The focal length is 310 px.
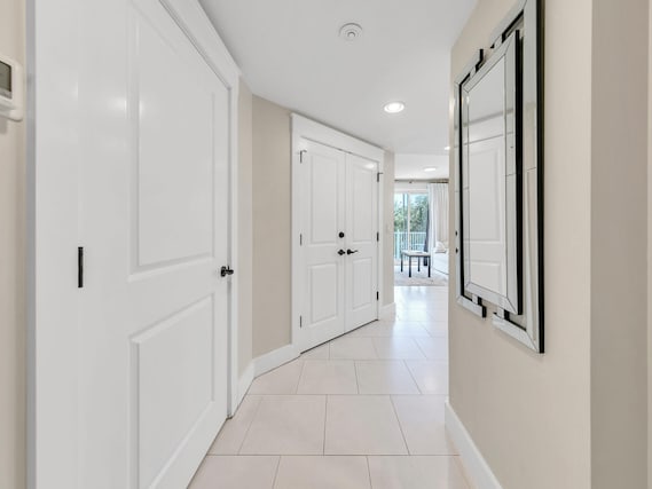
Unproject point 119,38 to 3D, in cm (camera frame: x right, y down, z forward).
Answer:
(-62, -62, 94)

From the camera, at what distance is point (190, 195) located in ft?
4.55

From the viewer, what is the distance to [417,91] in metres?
2.31

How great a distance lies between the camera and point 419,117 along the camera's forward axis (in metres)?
2.87

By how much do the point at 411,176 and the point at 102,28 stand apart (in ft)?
24.7

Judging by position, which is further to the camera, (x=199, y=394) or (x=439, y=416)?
(x=439, y=416)

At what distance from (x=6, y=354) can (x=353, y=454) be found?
4.78ft

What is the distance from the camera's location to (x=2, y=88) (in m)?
0.58

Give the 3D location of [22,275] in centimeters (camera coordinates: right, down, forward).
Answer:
(-61, 6, 64)

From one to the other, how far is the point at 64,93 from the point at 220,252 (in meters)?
1.09

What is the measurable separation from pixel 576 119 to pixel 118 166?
128 cm

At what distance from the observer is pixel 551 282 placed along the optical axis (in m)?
0.88

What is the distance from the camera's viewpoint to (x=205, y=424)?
1534mm

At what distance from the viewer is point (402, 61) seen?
1.91 metres

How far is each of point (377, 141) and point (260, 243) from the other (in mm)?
2035

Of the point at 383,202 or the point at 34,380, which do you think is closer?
the point at 34,380

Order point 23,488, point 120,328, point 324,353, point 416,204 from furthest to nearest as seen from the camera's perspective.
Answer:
point 416,204
point 324,353
point 120,328
point 23,488

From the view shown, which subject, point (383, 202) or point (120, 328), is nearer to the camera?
point (120, 328)

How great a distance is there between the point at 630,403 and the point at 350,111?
2595 mm

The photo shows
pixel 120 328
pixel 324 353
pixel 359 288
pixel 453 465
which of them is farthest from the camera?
pixel 359 288

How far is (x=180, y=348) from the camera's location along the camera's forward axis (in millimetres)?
1305

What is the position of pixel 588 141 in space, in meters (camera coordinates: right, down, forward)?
(0.65, -0.26, 0.74)

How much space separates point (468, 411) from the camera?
4.79 feet
